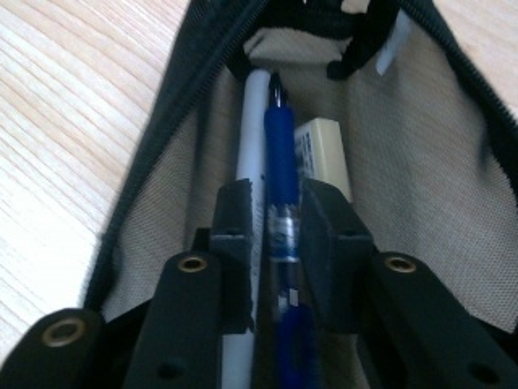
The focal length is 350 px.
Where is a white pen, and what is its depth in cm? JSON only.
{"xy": [250, 114], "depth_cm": 13.3}
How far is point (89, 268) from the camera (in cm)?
14.1
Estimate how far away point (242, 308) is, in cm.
7.8
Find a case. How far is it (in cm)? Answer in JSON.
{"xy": [423, 162], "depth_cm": 14.9}
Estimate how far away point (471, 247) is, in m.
0.140
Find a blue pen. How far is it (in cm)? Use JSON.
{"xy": [282, 162], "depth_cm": 11.6}
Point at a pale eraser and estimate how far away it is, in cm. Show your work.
Pixel: (322, 153)
Opposite edges: (300, 166), (343, 158)
Apparent size = √((343 − 300)² + (166 − 158)²) = 44 px
Physical size ≈ 1.5 cm
Distance = focal length × physical size / apparent size = 350 × 1.5 / 44 = 11.9 cm
